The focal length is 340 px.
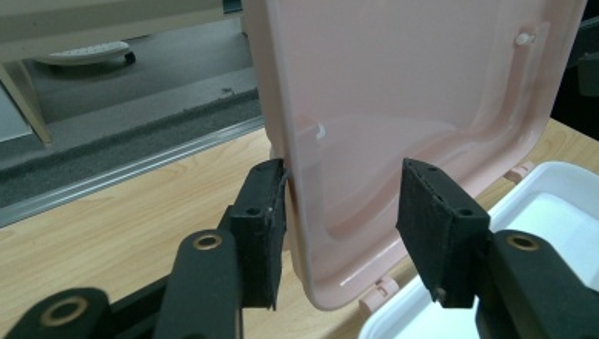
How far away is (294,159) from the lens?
0.333ft

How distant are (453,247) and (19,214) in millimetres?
1335

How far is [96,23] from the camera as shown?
3.808ft

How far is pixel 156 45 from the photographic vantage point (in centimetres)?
187.6

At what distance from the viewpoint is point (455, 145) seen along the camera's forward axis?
8.48 inches

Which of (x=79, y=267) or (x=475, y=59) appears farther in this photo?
(x=79, y=267)

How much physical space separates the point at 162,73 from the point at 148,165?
25.97 inches

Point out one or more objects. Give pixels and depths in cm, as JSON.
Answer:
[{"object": "lid", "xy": [411, 82], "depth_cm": 17.2}]

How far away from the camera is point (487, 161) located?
8.95 inches

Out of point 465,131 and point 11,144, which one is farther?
point 11,144

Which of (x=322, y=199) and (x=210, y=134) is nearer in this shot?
(x=322, y=199)

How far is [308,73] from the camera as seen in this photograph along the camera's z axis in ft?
0.404

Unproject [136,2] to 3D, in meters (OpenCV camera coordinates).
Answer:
(-0.580, -0.595, 1.194)

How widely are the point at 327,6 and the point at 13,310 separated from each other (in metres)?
0.330

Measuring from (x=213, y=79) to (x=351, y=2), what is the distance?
1637 millimetres

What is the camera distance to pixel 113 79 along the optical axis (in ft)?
5.291

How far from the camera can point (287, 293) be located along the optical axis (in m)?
0.287

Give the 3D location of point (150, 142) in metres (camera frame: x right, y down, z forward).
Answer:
(-0.581, -0.105, 1.313)
